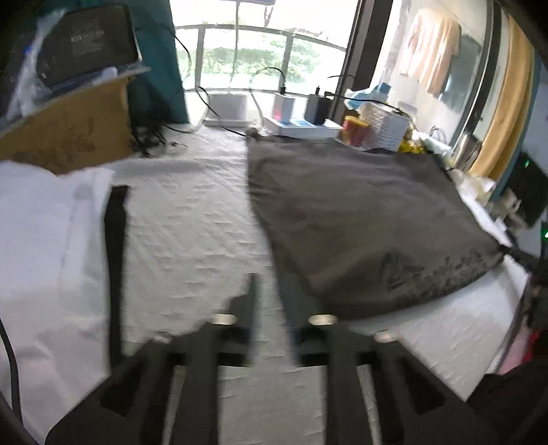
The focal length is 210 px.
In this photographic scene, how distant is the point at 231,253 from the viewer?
192 mm

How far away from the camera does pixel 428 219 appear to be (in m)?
0.287

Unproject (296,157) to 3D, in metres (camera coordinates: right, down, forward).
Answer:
(0.041, -0.108, 0.330)

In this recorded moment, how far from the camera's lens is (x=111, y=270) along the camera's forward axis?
0.468 feet

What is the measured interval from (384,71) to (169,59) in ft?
7.174

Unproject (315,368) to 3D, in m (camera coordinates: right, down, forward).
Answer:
(0.033, 0.109, 0.129)

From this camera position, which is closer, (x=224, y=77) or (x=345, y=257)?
(x=345, y=257)

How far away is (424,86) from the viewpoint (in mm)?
948

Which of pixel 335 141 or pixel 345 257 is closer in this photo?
pixel 345 257

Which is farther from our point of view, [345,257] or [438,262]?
[438,262]

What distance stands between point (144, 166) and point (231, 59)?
176.6 cm

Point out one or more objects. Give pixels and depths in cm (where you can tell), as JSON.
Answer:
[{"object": "dark grey-brown garment", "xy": [360, 223], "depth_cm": 24.6}, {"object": "cardboard box", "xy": [69, 134]}, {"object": "white cloth", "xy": [45, 257]}]

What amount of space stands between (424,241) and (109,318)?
374 millimetres

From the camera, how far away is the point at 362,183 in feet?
1.036

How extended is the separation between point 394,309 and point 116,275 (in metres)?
0.258

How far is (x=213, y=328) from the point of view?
7.5 centimetres

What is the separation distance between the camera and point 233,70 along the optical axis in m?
1.477

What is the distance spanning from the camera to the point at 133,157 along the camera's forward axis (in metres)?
0.267
